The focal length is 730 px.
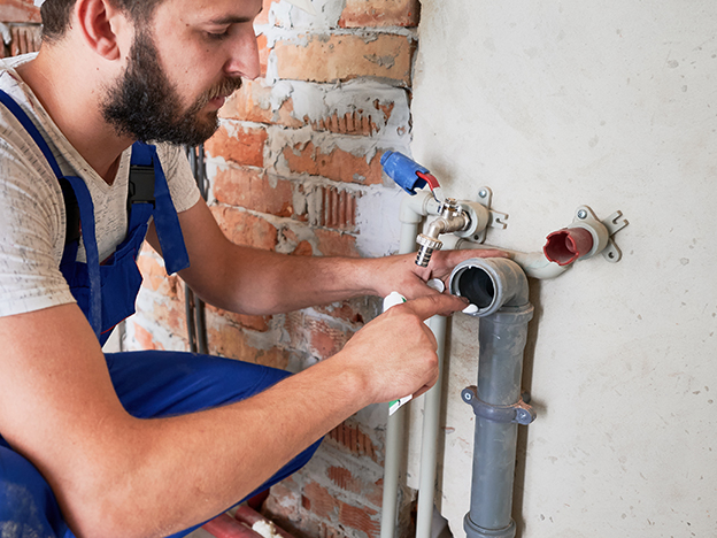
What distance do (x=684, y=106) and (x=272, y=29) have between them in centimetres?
66

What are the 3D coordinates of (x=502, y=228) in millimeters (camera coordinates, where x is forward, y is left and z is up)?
(1039, -197, 56)

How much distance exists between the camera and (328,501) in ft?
4.52

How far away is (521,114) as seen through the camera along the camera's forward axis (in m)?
0.98

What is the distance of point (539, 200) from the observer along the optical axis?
38.9 inches

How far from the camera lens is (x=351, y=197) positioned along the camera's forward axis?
3.92 ft

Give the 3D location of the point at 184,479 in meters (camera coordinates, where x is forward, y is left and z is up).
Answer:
(0.76, 0.19, -0.22)

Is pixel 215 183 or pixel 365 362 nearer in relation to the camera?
pixel 365 362

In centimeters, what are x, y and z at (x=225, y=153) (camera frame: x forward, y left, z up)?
(138, 25, 22)

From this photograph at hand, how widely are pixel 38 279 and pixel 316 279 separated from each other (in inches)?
20.3

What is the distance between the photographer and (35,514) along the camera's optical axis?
731 millimetres

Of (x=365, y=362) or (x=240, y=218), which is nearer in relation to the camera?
(x=365, y=362)

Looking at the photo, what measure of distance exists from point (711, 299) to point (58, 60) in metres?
0.85

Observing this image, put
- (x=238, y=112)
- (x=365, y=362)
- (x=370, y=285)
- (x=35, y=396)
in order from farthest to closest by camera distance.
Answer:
(x=238, y=112), (x=370, y=285), (x=365, y=362), (x=35, y=396)

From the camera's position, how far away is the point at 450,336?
44.4 inches

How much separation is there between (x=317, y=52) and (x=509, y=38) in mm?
331

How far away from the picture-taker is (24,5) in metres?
1.46

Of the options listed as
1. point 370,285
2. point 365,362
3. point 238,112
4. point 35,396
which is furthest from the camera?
point 238,112

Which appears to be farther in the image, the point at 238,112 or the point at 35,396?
the point at 238,112

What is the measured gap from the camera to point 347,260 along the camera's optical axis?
44.8 inches

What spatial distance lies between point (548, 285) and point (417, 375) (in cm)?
24

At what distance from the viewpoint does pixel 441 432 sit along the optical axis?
118cm

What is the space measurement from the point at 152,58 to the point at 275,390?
43 centimetres
